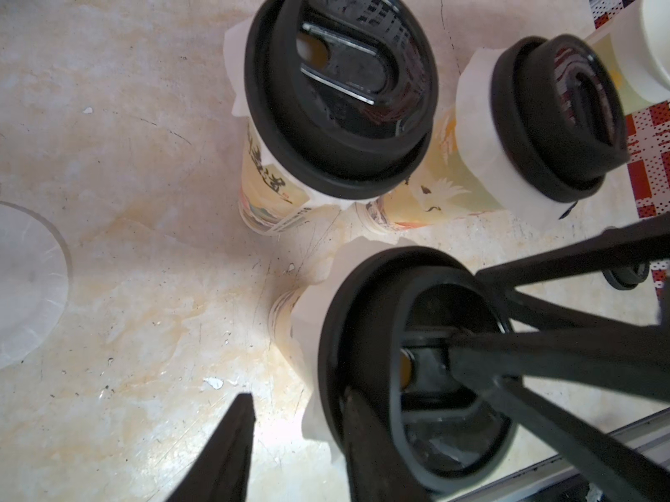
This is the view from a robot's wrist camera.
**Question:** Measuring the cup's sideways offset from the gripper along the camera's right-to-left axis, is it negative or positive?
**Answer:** negative

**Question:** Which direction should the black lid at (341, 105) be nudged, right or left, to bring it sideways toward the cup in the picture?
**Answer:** right

